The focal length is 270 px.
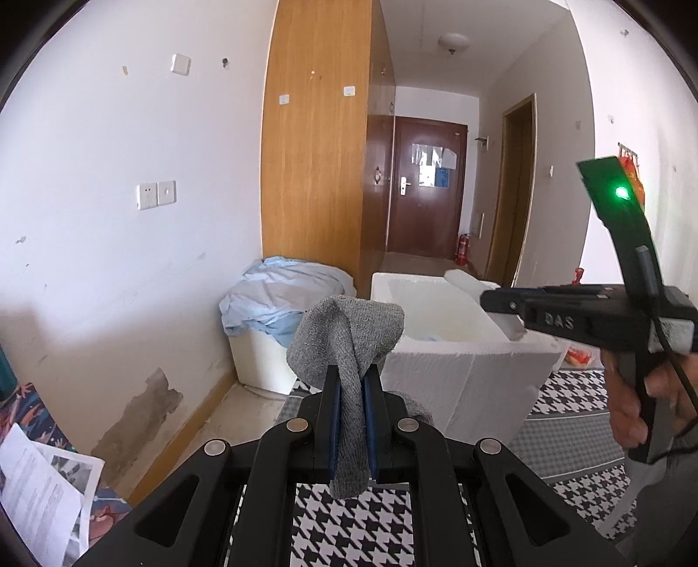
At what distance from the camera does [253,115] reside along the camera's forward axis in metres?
1.10

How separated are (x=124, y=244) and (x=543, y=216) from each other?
2332mm

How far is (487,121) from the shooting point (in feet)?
8.26

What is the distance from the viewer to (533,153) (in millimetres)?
1523

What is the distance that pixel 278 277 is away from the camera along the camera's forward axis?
53.83 inches

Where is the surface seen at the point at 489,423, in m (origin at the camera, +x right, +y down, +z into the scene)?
(0.142, 0.123, 0.229)

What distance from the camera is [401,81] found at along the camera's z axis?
2.66 m

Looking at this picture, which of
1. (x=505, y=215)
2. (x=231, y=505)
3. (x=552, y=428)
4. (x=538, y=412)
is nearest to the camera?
(x=231, y=505)

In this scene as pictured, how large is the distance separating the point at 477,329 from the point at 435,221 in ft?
11.96

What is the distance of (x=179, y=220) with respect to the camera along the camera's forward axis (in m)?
0.84

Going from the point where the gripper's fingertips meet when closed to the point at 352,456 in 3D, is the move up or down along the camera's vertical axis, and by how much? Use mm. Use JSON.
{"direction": "down", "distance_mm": 23}

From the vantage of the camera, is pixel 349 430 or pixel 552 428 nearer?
pixel 349 430

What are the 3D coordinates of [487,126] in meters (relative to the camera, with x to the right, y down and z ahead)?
(1.731, -2.238, 2.517)

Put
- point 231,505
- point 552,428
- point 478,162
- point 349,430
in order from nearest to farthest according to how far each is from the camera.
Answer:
1. point 231,505
2. point 349,430
3. point 552,428
4. point 478,162

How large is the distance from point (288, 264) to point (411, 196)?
2721 mm

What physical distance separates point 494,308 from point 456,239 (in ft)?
12.67

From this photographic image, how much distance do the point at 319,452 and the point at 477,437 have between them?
250 millimetres

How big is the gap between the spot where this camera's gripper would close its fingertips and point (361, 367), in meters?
0.03

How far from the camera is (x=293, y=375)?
1222 millimetres

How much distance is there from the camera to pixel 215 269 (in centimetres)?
111.6

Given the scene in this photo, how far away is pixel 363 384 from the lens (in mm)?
100

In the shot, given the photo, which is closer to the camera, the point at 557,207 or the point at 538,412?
the point at 538,412

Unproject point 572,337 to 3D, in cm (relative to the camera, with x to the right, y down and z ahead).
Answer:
(11.3, 1.7, 10.1)

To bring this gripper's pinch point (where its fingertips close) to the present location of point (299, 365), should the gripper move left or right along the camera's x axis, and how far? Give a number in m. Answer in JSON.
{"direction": "left", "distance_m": 0.024}

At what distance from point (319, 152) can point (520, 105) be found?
1.96m

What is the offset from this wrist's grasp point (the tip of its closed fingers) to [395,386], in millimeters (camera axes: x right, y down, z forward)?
(36, 32, 75)

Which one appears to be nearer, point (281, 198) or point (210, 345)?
point (210, 345)
